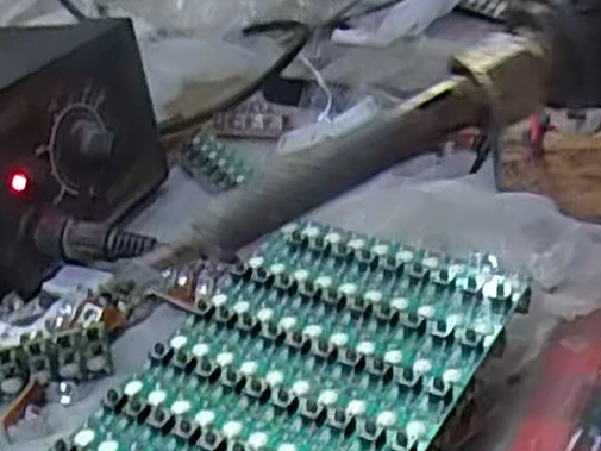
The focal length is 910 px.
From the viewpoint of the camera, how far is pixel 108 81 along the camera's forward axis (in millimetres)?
382

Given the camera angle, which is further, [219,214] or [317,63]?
[317,63]

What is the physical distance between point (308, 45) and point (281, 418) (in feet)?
0.993

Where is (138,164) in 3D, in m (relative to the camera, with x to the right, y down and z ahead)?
(-0.073, -0.027, 0.409)

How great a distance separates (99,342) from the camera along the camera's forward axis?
302 millimetres

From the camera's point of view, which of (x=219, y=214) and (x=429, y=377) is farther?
(x=219, y=214)

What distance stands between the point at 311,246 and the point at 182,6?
12.92 inches

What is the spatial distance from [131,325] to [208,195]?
9.9cm

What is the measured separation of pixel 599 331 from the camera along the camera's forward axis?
302 millimetres

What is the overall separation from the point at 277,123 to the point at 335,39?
0.368 feet

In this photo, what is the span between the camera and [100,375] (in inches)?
12.23

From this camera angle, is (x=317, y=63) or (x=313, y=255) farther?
(x=317, y=63)

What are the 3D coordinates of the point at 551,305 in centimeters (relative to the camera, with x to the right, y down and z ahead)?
(8.1, 2.6, 30.0)

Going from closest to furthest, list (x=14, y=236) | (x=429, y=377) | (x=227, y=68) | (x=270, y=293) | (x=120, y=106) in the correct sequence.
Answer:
1. (x=429, y=377)
2. (x=270, y=293)
3. (x=14, y=236)
4. (x=120, y=106)
5. (x=227, y=68)

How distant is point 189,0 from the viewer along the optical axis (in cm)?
59.6

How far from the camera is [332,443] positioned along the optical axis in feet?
0.823

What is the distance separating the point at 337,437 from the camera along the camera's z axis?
0.251m

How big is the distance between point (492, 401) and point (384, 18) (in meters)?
0.330

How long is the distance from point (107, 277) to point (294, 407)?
12.1 centimetres

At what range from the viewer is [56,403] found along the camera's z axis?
0.984 feet

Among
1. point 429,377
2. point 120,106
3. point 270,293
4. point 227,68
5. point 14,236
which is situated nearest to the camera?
point 429,377

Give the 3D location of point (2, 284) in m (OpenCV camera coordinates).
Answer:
(-0.113, 0.023, 0.346)

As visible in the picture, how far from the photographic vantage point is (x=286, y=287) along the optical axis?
0.996ft
